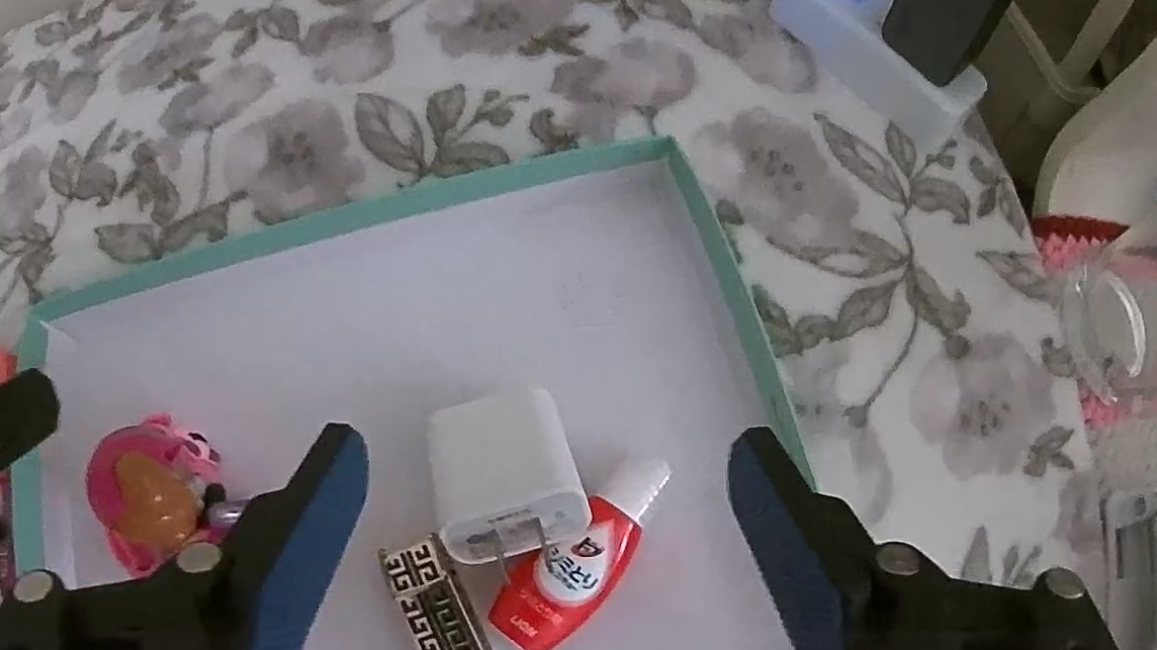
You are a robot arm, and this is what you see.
Say which is more distant from the camera: the tray or the charger @ (506,478). Return JSON.
=> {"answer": "tray"}
Edge to edge, how wide is the charger @ (506,478)? Give it in m. Return JSON.
=> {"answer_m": 0.039}
Next, the distance between the red tube @ (556,587) and the charger @ (506,478). Give it in m. Return JSON.
=> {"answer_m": 0.038}
What's the range from the camera to the red tube? Give it in m. Return JSON.
=> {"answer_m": 0.164}
